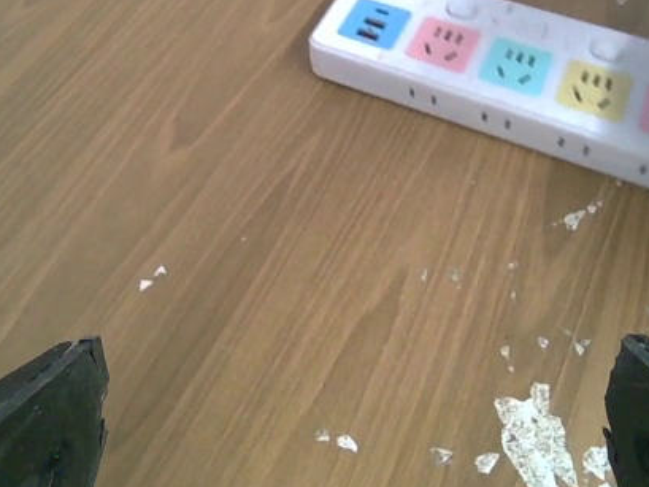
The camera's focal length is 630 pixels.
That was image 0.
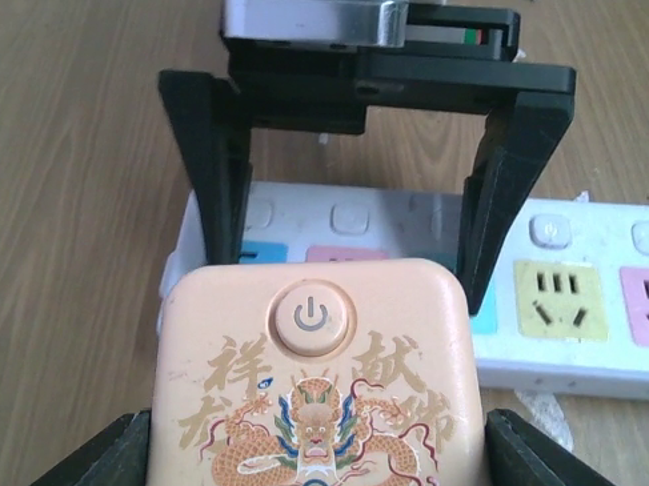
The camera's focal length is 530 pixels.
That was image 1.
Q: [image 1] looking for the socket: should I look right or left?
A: right
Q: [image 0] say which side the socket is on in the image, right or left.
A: right
